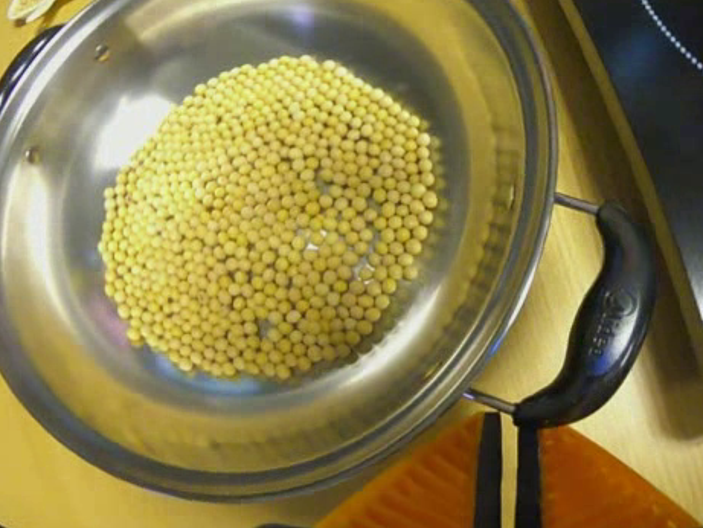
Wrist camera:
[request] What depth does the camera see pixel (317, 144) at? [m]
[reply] Somewhere near 0.23 m.
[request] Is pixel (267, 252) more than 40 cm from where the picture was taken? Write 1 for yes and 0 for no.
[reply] 0
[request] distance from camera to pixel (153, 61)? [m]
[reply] The camera is 0.25 m from pixel (153, 61).
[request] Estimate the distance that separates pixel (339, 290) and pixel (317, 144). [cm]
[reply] Estimated: 8 cm.
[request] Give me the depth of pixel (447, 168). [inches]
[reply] Pixel (447, 168) sits about 8 in away.
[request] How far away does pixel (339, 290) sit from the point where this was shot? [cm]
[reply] That's 22 cm.
